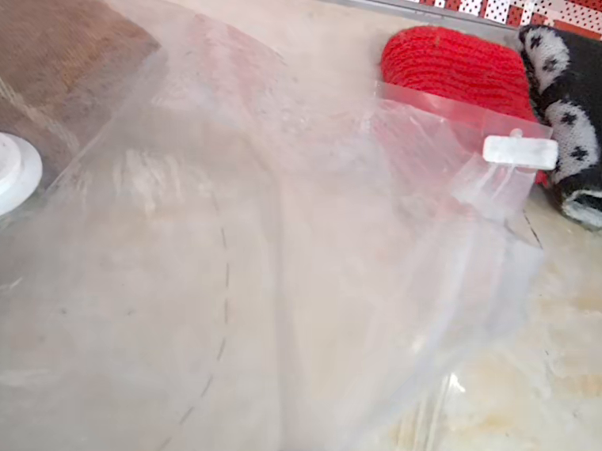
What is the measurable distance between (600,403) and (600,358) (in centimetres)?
3.1

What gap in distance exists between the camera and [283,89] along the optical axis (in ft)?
1.296

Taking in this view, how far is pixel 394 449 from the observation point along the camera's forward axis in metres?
0.282

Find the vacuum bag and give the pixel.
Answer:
(184, 291)

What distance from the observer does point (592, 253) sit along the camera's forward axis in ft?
1.369

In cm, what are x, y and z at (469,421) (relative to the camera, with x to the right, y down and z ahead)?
(9.3, 10.1, 30.5)

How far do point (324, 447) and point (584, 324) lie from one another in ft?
0.703

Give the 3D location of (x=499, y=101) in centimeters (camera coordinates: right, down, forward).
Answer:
(15.1, -8.9, 40.2)

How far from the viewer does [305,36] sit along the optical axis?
1.441 feet

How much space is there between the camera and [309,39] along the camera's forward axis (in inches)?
17.24

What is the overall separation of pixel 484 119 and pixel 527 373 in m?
0.171

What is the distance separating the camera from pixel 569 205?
414 millimetres

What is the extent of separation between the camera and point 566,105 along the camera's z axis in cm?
41.9

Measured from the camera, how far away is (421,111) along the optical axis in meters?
0.406

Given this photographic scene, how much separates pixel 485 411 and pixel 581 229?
0.631 feet
